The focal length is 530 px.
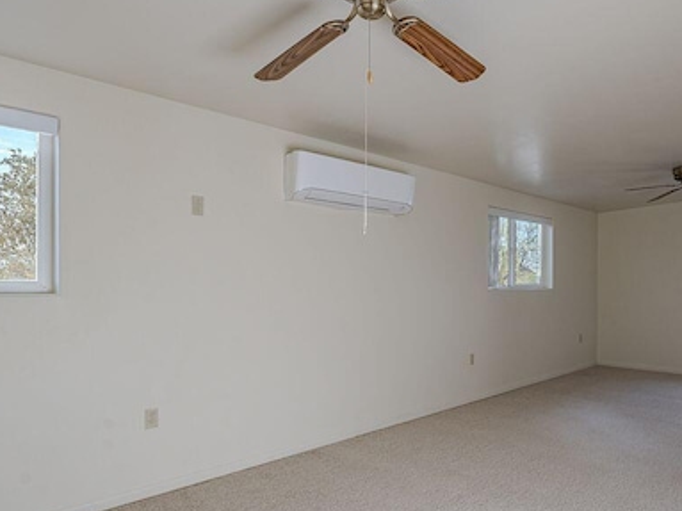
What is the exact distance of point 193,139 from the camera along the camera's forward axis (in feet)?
11.1

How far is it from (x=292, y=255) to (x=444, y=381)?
2.07 metres

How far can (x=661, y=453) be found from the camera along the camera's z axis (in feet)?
11.1

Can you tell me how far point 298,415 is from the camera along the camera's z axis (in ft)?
12.5

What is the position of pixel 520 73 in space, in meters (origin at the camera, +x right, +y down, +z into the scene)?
(0.91, -0.91, 2.64)

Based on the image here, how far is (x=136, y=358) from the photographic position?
10.2 ft

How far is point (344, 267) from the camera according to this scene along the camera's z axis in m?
4.13

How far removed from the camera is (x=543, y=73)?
263cm

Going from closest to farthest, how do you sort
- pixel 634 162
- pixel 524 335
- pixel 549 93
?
1. pixel 549 93
2. pixel 634 162
3. pixel 524 335

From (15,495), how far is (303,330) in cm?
184

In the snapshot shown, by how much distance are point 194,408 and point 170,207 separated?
1216mm

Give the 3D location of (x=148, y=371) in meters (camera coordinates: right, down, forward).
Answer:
(-1.08, 0.67, 3.15)

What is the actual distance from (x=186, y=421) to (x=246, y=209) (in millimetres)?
1372

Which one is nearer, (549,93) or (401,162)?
(549,93)

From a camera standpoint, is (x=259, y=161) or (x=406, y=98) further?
(x=259, y=161)

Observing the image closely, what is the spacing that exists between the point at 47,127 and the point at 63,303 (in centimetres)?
89

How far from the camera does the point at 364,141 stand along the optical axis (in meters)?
4.05

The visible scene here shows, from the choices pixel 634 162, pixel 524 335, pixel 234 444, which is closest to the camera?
pixel 234 444

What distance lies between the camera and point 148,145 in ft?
10.6

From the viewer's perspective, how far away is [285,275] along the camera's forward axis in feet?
12.4

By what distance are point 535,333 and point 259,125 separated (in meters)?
4.08

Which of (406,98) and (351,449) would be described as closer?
(406,98)

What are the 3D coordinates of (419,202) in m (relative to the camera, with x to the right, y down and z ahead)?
(0.72, -0.47, 4.73)
